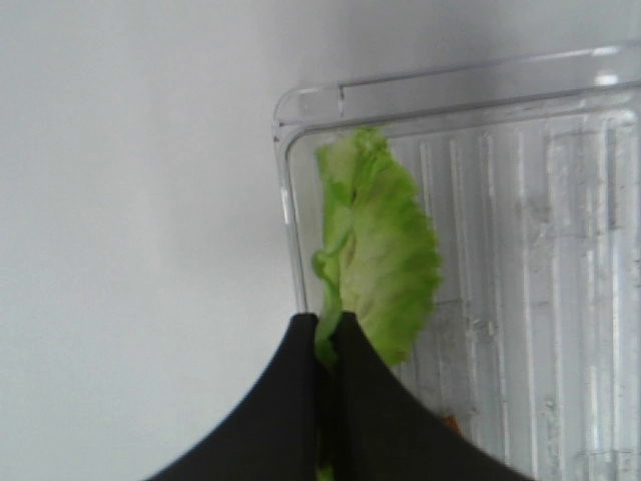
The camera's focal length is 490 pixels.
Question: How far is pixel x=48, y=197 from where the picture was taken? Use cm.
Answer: Approximately 19.5 centimeters.

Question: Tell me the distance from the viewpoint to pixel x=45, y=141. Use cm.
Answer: Depth: 19.1 centimeters.

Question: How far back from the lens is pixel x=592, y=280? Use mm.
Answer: Roughly 193 millimeters.

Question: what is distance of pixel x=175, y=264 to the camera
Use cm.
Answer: Its depth is about 19.8 centimeters.

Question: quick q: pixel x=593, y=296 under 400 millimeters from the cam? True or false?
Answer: true

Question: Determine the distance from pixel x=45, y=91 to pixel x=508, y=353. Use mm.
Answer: I get 206 millimeters.

